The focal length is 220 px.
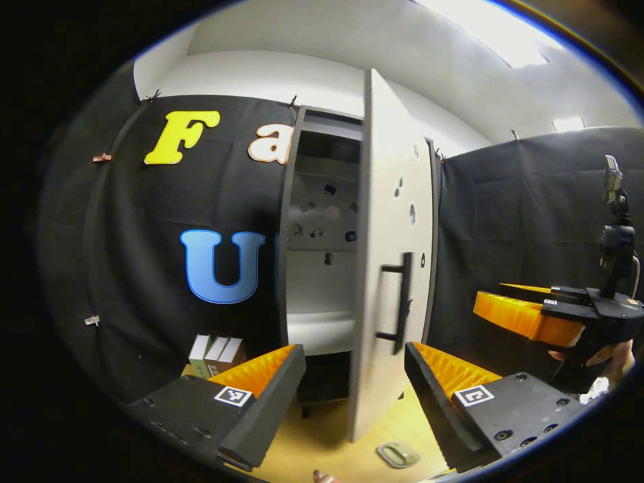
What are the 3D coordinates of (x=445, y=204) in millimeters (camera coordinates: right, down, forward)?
(807, -288, 1234)

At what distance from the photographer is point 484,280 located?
2.980ft

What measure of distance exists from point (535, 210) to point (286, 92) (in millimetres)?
1511

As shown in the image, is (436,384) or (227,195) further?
(227,195)

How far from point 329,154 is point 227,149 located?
17.67 inches

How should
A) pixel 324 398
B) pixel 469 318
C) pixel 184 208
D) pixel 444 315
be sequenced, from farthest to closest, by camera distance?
pixel 444 315
pixel 469 318
pixel 184 208
pixel 324 398

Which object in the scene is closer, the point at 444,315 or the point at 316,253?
the point at 316,253

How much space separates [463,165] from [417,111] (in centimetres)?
67.7

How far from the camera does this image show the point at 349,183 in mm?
774

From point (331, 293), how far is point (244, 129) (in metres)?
0.863

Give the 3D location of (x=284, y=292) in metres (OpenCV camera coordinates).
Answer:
(-0.076, 0.112, 0.407)

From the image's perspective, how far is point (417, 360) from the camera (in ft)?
0.336

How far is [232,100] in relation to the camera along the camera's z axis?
76.0 cm

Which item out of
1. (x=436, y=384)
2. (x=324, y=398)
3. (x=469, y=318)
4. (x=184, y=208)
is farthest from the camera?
(x=469, y=318)

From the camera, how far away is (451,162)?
122.7cm

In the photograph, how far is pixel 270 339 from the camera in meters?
0.781

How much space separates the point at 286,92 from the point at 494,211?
139.1cm

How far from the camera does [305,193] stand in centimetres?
72.7

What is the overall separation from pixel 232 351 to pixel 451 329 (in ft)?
3.950

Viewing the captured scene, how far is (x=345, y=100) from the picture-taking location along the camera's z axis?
3.429 feet

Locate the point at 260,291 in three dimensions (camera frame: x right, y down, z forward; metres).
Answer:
(-0.242, 0.216, 0.789)

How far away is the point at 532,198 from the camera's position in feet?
2.242

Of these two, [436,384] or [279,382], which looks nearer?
[436,384]
